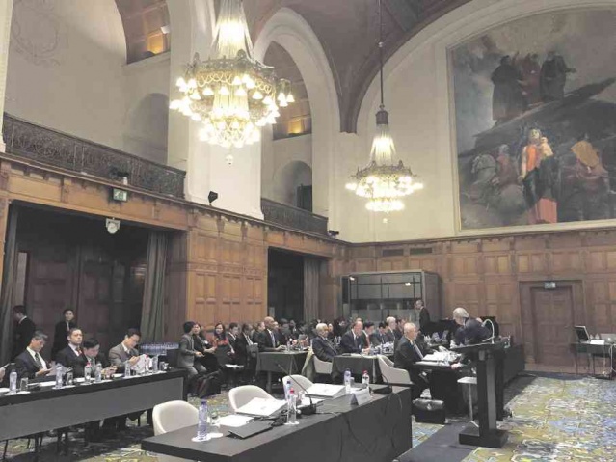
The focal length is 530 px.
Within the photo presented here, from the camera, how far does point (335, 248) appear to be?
17250 mm

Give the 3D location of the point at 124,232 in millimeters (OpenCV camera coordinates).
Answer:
(-4405, 46, 12641)

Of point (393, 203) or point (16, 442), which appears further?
point (393, 203)

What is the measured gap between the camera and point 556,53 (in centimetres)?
1569

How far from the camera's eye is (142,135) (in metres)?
14.2

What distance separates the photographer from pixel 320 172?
1753 cm

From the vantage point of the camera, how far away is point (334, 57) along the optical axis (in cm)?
1736

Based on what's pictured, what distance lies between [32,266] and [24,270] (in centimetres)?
22

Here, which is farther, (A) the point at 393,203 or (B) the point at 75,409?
(A) the point at 393,203

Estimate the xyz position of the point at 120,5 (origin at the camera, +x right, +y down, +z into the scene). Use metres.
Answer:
(-4.81, -5.77, 13.45)

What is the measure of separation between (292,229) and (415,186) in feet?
14.2

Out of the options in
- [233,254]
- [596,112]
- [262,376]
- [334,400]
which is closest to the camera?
[334,400]

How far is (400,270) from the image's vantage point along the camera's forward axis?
669 inches

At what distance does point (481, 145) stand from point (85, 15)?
11.8 metres

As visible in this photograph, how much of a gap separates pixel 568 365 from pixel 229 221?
10.3 metres

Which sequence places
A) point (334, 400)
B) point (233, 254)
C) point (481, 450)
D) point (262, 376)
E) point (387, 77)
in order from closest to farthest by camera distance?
point (334, 400) < point (481, 450) < point (262, 376) < point (233, 254) < point (387, 77)

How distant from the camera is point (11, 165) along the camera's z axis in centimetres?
790

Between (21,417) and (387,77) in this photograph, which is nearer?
(21,417)

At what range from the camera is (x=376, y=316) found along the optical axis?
53.8ft

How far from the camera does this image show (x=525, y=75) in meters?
16.1

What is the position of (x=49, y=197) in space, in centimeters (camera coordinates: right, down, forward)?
(-418, -55, 851)

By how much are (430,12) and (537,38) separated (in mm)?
3393

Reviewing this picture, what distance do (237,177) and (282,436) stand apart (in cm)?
985
